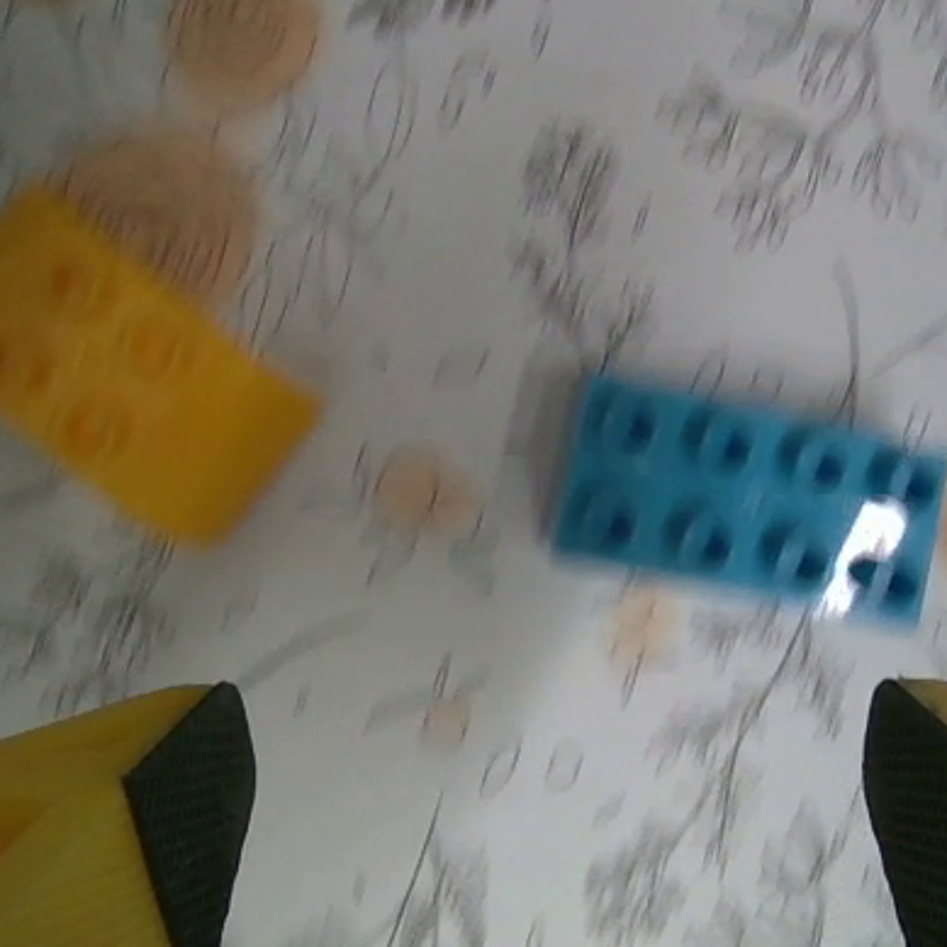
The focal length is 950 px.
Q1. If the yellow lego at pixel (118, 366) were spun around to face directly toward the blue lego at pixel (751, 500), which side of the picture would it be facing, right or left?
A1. Right

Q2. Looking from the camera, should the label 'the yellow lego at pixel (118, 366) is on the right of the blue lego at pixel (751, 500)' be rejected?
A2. Yes

